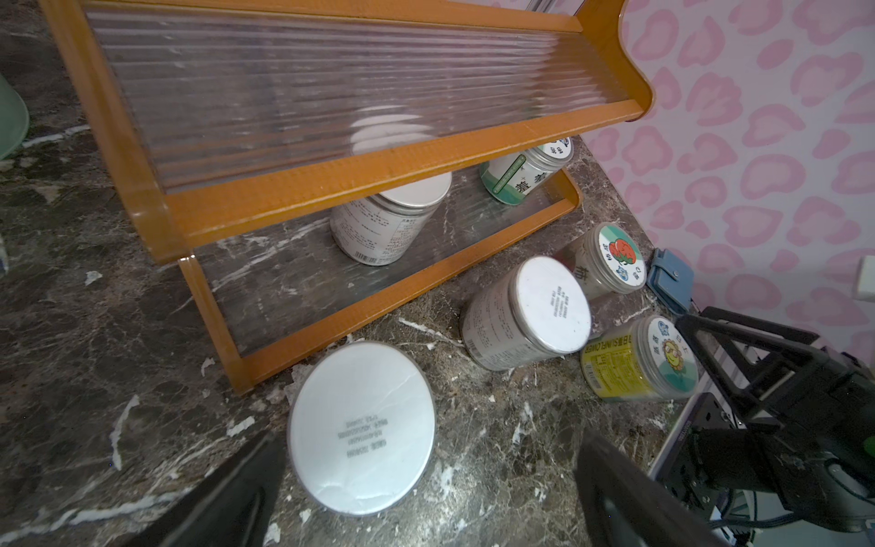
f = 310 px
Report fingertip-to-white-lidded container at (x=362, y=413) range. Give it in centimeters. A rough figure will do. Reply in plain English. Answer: The white-lidded container at (x=362, y=413) is located 9 centimetres from the end effector's fingertips.
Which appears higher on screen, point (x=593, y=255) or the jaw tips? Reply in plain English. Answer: In the picture, point (x=593, y=255) appears higher than the jaw tips.
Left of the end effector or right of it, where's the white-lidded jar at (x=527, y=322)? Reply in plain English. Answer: To grasp the white-lidded jar at (x=527, y=322), the jaws have to slide right.
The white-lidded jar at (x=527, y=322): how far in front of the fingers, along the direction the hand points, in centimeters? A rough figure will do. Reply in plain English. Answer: The fingertips would draw level with the white-lidded jar at (x=527, y=322) after a forward move of 15 centimetres.
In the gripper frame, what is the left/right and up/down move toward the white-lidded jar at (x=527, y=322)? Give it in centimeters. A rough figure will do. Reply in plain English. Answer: In the end effector's frame, pointing the fingers straight at the white-lidded jar at (x=527, y=322) calls for a shift of 8 centimetres to the right and 6 centimetres down.
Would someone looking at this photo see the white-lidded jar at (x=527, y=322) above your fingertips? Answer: Yes.
